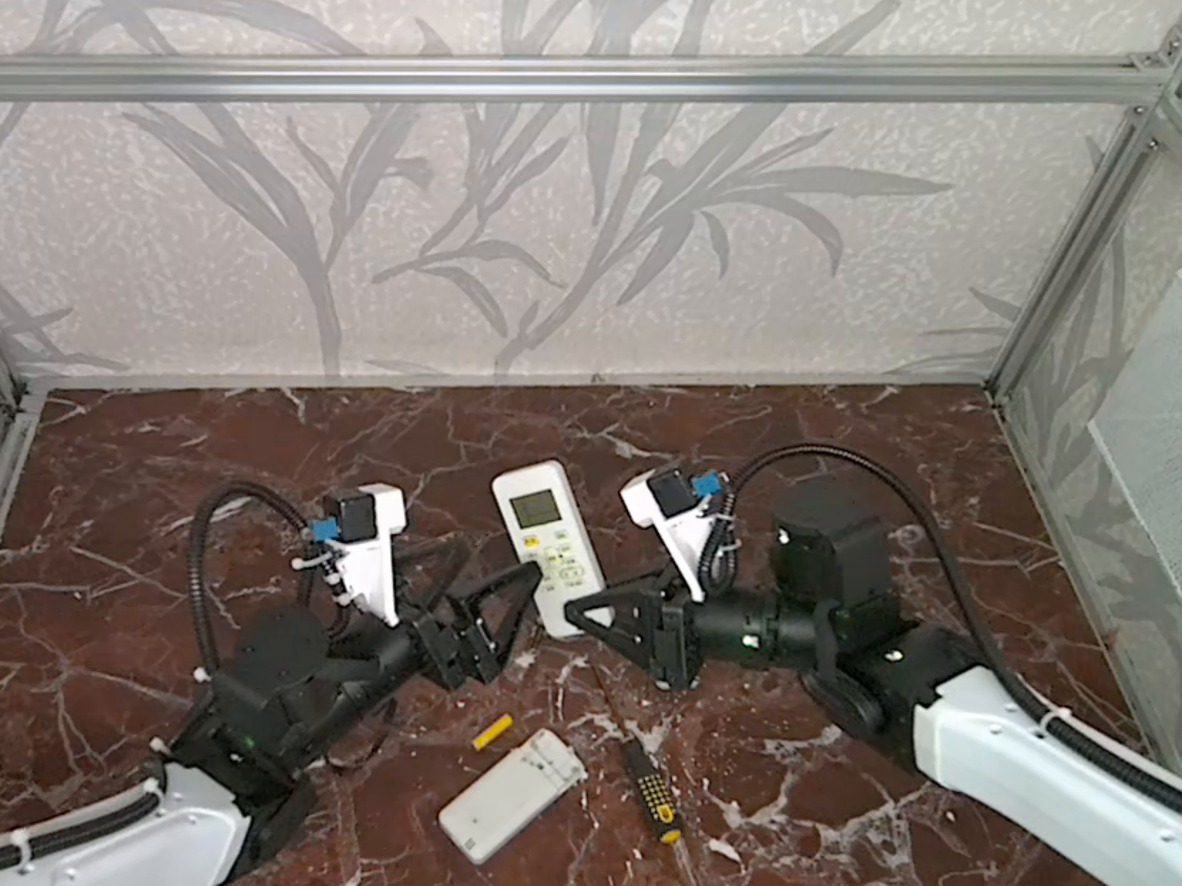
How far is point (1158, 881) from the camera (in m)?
0.479
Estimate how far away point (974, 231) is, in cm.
113.7
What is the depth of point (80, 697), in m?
0.993
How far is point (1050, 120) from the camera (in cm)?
103.4
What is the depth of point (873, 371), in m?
1.298
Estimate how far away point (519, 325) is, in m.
1.238
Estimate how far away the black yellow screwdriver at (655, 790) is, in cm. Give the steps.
Actual size ≈ 9.9 cm
Edges: (632, 737), (678, 843)
Apparent size = √((678 - 632)² + (843 - 737)²) = 116 px
Focal length ≈ 1050 px
Distance from the camera = focal length · actual size / apparent size = 1050 · 9.9 / 116 = 89.6 cm
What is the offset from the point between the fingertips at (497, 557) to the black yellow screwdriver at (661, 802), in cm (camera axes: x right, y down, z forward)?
14.4, 21.9, 12.0
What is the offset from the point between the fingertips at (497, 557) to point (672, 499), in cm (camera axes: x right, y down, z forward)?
11.7, -4.5, -6.1
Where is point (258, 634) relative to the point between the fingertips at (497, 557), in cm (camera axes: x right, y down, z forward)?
-15.0, 3.5, -14.2
